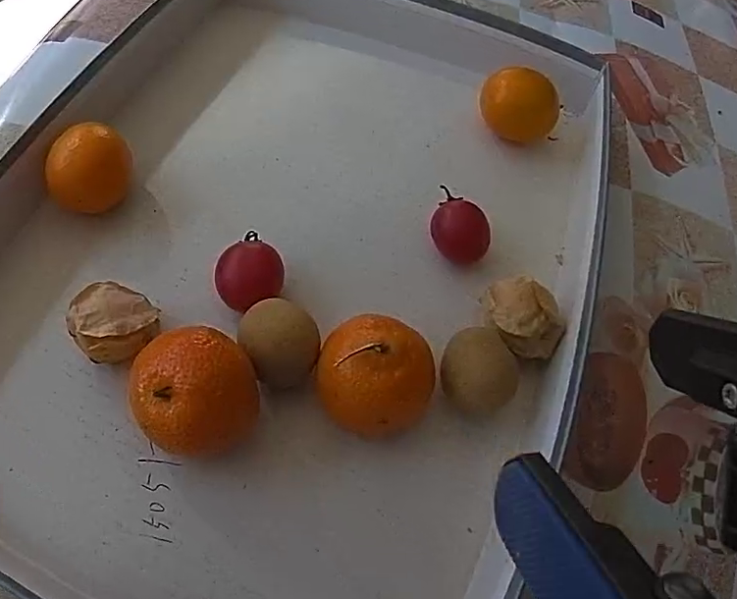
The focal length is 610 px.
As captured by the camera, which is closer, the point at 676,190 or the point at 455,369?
the point at 455,369

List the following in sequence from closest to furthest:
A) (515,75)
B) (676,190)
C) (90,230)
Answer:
(90,230) < (515,75) < (676,190)

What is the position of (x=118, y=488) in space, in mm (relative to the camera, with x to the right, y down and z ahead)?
(-74, 58, 166)

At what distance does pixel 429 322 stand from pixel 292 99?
0.397 feet

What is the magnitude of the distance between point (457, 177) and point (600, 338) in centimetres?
8.8

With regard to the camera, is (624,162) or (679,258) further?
(624,162)

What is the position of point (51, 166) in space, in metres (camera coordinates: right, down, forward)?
(-0.112, -0.048, 0.192)

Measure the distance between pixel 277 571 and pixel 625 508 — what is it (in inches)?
4.73

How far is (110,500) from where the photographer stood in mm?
164

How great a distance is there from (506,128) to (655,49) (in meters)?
0.174

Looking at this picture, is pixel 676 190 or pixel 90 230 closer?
pixel 90 230

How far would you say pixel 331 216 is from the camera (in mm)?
229

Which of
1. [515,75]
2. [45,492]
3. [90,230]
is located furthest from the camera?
[515,75]

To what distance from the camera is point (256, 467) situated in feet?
0.581

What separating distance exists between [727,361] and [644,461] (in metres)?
0.103

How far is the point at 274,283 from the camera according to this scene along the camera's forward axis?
19.3cm

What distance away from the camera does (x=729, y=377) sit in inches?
4.16

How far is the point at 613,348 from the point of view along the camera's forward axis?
22.2 centimetres

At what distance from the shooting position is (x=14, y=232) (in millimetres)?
201

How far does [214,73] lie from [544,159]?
0.518 feet

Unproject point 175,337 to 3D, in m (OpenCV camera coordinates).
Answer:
(-0.054, 0.011, 0.162)

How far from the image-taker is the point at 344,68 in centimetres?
27.6

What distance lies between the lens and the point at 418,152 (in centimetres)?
25.3
